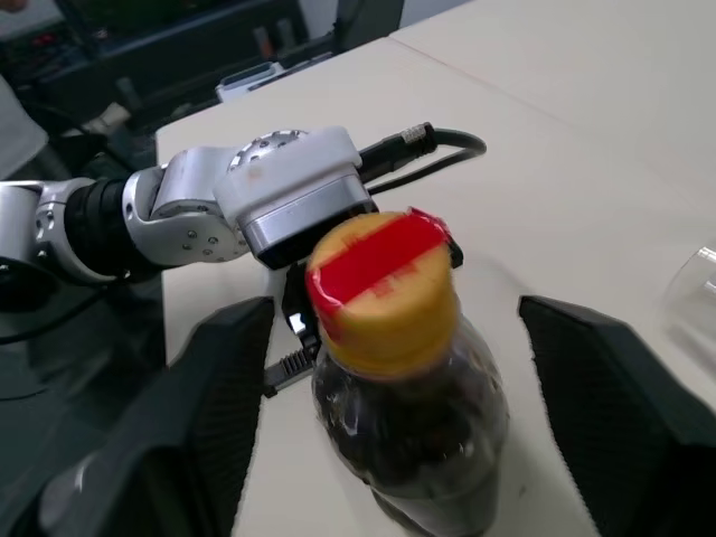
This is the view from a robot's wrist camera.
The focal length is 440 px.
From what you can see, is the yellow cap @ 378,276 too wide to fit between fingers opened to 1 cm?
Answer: Yes
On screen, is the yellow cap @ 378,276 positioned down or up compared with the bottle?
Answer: Up
